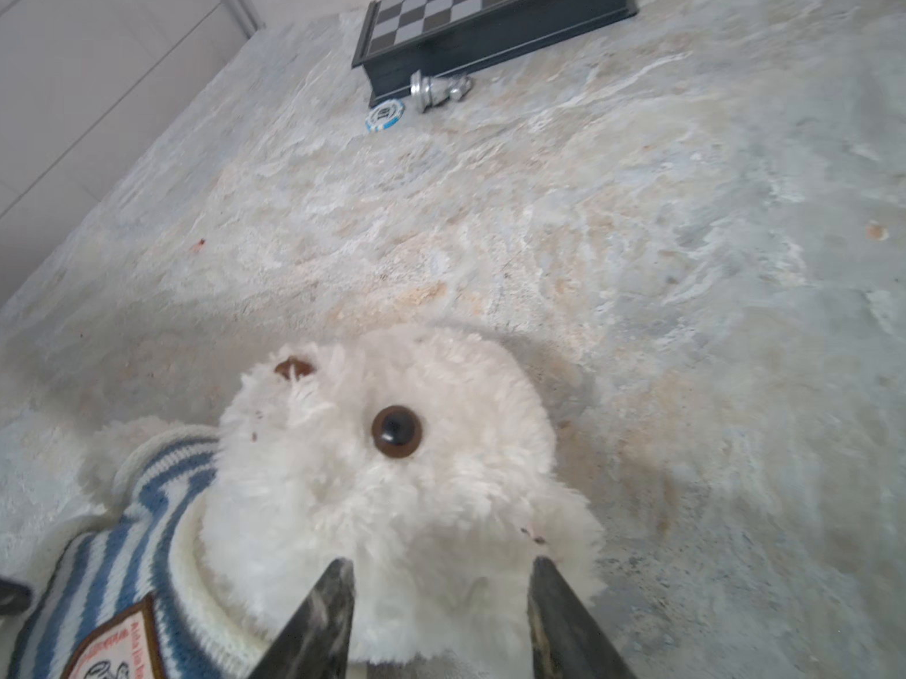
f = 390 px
In this photo, is the gripper on the right or the left side of the chessboard at (439, 29)?
A: right
B: left
Answer: B
Should a helper move the poker chip at (385, 113) left or right, as seen here, to put it in line with the gripper?
A: right
B: left
Answer: A
